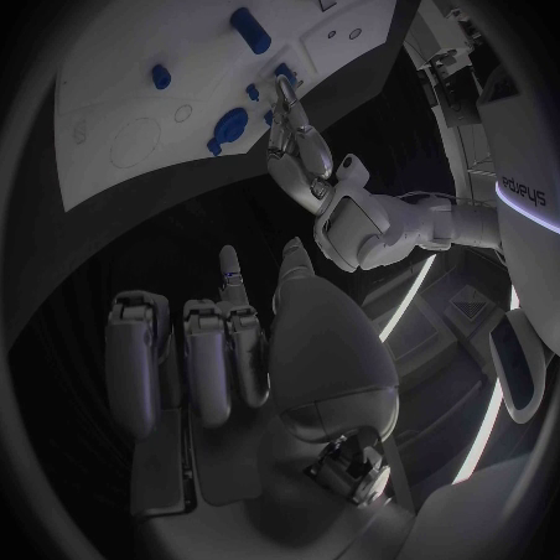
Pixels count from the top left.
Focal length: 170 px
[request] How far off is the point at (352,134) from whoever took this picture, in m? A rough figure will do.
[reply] approx. 1.07 m
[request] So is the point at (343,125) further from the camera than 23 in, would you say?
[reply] yep
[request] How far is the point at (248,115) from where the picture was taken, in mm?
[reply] approx. 238 mm
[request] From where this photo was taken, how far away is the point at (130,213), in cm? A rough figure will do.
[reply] approx. 21 cm
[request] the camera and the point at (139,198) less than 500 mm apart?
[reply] yep
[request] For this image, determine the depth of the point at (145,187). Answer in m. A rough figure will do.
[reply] approx. 0.20 m
